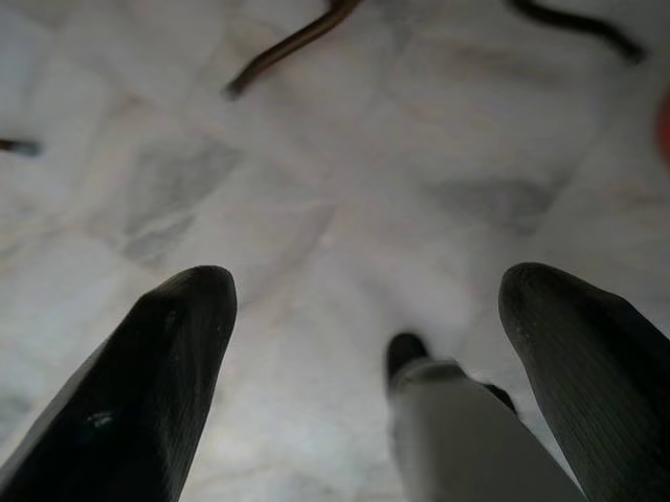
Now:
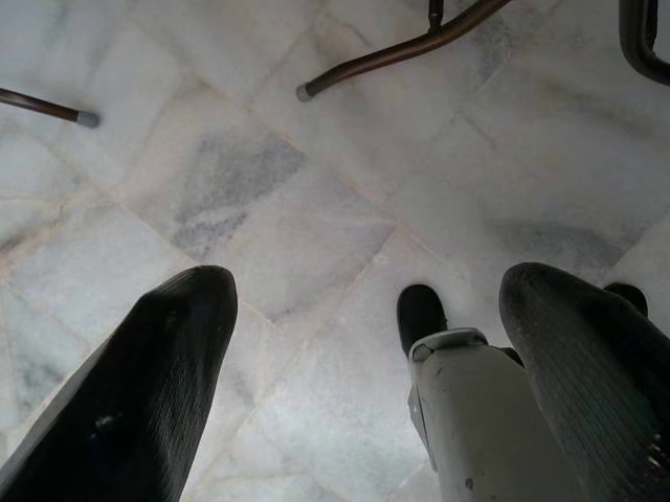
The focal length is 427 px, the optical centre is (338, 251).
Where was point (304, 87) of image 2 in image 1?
[229, 85]
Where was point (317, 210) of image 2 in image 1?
[259, 202]
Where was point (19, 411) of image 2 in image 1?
out of view
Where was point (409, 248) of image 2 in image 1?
[352, 224]
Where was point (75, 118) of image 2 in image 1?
[14, 149]
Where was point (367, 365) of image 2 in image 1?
[329, 344]
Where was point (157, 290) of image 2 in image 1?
on the gripper
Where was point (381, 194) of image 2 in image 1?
[318, 176]
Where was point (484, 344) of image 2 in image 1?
moved
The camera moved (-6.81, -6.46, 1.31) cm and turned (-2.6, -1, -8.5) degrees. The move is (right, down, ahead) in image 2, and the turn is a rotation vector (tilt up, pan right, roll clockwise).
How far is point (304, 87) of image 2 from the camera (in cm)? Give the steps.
Same point in image 1: (229, 85)
Lens distortion: small
Corrected for the turn = (229, 85) rotated by (2.6, 1, 8.5) degrees = (262, 49)
Parallax in x = 262 - 304 = -42 px
Pixels from centre = 262 - 338 = -76 px
Depth = (focal length * move right - pixels from centre * move ahead) / parallax = (427 * (-6.81) - (-76) * 1.31) / (-42) = (-2907.87 - (-99.56)) / (-42) = -2808.31 / (-42) = 66.9 cm
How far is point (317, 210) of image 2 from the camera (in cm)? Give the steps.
Same point in image 1: (259, 202)
Lens distortion: small
Corrected for the turn = (259, 202) rotated by (2.6, 1, 8.5) degrees = (276, 172)
Parallax in x = 276 - 317 = -41 px
Pixels from centre = 276 - 338 = -62 px
Depth = (focal length * move right - pixels from centre * move ahead) / parallax = (427 * (-6.81) - (-62) * 1.31) / (-41) = (-2907.87 - (-81.22)) / (-41) = -2826.65 / (-41) = 68.9 cm
